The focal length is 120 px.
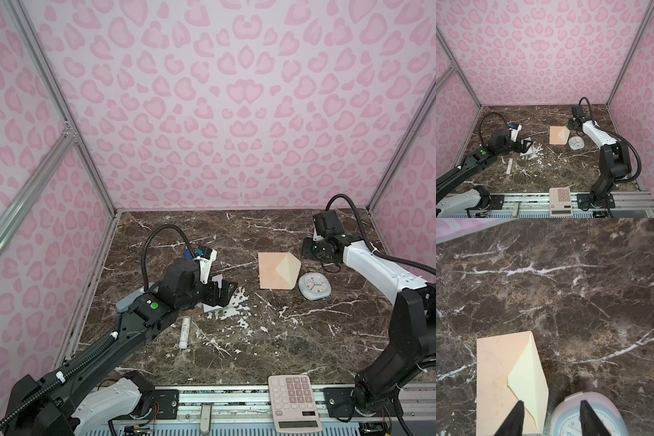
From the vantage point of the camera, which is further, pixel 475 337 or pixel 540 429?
pixel 475 337

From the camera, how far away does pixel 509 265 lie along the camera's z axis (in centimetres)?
26.4

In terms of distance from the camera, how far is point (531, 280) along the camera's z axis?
0.25m

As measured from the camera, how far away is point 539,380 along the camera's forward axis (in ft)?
0.70

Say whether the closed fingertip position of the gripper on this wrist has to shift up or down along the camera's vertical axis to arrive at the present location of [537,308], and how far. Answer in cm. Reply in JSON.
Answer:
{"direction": "up", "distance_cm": 8.3}

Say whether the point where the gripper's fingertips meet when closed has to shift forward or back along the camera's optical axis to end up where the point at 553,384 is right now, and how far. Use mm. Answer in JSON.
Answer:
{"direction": "forward", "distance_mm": 114}

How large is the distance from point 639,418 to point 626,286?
196 mm

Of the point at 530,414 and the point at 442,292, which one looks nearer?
the point at 530,414

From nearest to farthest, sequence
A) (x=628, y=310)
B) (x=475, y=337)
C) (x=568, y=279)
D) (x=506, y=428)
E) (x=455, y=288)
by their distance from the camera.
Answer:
(x=506, y=428)
(x=628, y=310)
(x=568, y=279)
(x=475, y=337)
(x=455, y=288)

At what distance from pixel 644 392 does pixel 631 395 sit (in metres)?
0.02

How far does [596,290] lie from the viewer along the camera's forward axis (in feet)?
0.71

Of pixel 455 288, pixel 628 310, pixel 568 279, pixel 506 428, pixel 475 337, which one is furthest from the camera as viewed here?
pixel 455 288

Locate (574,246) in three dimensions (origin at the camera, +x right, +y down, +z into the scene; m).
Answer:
(0.059, -0.149, 0.239)

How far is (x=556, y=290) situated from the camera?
0.23 meters

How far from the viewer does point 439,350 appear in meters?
0.27

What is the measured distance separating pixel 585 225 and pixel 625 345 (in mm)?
231

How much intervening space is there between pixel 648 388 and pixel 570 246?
0.27m

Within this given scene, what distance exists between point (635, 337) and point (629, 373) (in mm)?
56

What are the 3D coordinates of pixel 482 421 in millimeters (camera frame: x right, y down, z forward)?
(-110, 158, 223)

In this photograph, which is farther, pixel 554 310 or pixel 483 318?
pixel 483 318

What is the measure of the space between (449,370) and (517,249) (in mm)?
272

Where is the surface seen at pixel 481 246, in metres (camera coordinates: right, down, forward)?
(-0.143, -0.172, 0.287)

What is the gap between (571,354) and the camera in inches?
8.24

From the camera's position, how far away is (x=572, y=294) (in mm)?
225

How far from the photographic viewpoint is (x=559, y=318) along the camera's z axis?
223mm

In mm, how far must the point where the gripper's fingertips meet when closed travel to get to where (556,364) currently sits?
119

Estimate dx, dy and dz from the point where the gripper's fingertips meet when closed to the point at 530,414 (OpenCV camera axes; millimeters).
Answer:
(-27, 86, 113)
